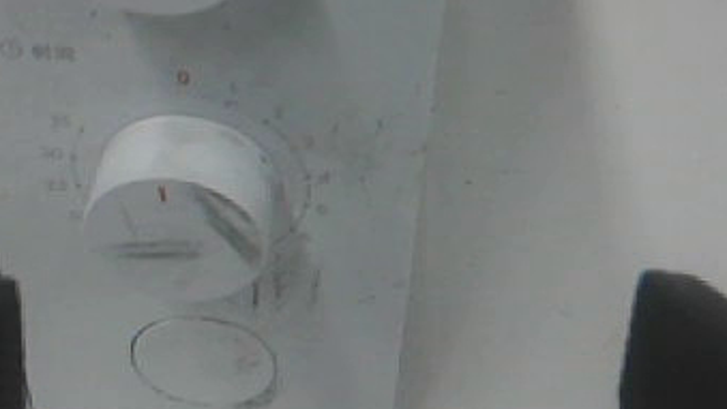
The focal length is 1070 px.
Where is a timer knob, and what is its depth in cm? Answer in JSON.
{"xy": [185, 208], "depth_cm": 20.1}
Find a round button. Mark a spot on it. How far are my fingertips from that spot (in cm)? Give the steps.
Where the fingertips would meet: at (324, 353), depth ≈ 12.0 cm
Round button: at (191, 356), depth ≈ 25.9 cm
Forward = object depth − fingertip depth = 25.9 − 12.0 = 13.9 cm
Right of the fingertips ≈ -3.2 cm
Down from the fingertips ≈ 3.7 cm
Distance = √(forward² + right² + down²) = √(13.9² + (-3.2)² + 3.7²) = 14.7 cm
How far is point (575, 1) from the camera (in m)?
0.470
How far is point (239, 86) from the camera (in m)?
0.202
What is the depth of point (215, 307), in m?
0.246
